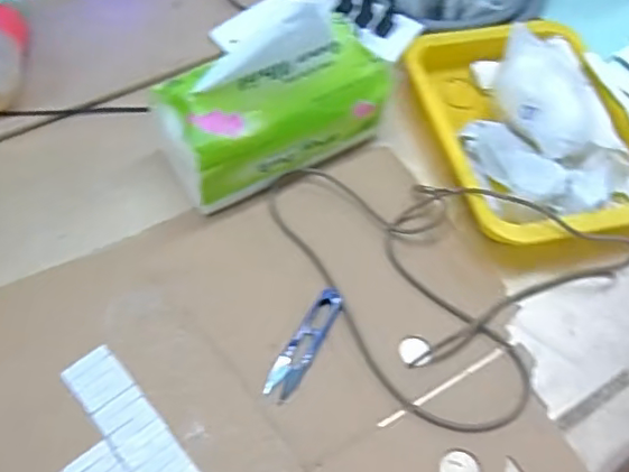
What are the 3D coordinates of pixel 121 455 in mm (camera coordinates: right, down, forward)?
(-135, 153, 462)

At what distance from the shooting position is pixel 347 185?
0.601 metres

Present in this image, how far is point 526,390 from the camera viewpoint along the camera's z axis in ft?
1.705

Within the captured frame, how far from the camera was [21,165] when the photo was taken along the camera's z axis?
58.4 centimetres

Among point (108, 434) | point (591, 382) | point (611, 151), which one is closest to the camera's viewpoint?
point (108, 434)

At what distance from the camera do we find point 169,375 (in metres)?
0.496

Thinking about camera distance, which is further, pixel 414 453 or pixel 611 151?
pixel 611 151

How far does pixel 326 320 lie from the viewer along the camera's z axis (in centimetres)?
53.5

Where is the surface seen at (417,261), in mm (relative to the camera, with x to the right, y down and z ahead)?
(90, 22, 571)

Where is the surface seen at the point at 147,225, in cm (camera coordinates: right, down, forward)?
(-14.8, -0.9, 57.7)

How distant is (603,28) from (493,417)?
18.20 inches

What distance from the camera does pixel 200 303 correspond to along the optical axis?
1.749 ft

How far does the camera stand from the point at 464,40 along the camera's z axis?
668mm

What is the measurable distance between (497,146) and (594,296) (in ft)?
0.512

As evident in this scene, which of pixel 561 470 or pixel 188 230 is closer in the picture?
pixel 561 470

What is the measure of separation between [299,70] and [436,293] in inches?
8.67

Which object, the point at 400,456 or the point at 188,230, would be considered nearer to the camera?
the point at 400,456

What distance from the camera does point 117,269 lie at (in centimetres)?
54.3

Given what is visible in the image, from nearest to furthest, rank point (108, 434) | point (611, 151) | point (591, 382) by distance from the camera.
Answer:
point (108, 434), point (591, 382), point (611, 151)

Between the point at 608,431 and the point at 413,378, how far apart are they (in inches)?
6.03

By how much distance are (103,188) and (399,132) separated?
0.297 metres

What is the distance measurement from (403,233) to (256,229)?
131 millimetres

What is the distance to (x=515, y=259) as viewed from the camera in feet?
1.905
